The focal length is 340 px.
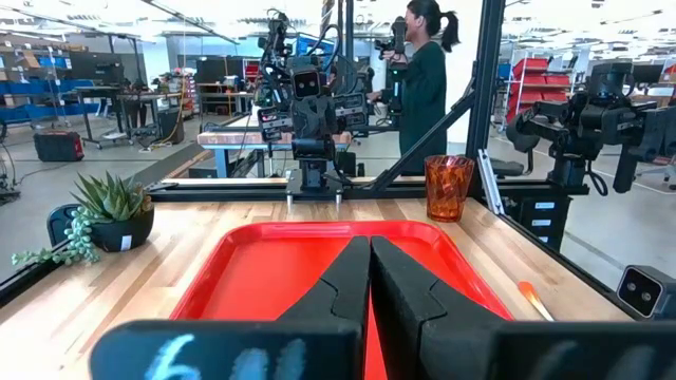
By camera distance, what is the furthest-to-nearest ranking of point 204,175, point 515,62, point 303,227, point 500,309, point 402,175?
1. point 515,62
2. point 204,175
3. point 402,175
4. point 303,227
5. point 500,309

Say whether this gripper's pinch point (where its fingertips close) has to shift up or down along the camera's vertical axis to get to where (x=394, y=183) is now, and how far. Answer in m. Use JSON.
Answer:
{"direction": "up", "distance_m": 0.042}

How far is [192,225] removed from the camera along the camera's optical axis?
0.640 meters

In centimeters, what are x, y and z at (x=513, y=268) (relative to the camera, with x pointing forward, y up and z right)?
(49.7, -11.1, 25.4)

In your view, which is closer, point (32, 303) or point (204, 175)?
point (32, 303)

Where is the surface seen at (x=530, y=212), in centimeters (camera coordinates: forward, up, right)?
(79.6, -4.6, 44.6)

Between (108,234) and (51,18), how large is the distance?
5.546m

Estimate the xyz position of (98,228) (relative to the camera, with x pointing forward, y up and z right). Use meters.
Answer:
(0.503, -0.053, -0.359)

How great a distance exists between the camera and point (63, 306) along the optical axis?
40.7 centimetres

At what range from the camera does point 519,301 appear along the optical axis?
0.424 m

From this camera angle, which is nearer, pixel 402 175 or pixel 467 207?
pixel 467 207

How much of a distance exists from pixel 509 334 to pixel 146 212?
605mm

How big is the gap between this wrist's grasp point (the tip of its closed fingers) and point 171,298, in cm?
40.1

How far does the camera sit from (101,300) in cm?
41.9

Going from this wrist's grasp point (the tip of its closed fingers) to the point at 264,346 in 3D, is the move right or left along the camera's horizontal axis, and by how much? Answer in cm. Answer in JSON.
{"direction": "left", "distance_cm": 1.8}

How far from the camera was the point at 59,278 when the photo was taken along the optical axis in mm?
463

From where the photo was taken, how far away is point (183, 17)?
4.584 metres

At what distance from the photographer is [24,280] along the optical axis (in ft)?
1.437

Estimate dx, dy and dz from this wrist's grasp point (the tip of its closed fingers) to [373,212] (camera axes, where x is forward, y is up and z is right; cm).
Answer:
(59.2, -2.1, 5.8)

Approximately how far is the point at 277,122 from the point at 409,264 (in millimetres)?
539

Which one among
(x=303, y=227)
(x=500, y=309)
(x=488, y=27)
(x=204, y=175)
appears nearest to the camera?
(x=500, y=309)

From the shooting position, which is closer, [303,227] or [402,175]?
[303,227]

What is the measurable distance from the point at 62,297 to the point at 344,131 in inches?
18.65

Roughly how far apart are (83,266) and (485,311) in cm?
59.6

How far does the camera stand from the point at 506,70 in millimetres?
4372

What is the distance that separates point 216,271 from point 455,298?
458 millimetres

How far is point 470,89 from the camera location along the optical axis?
2.364ft
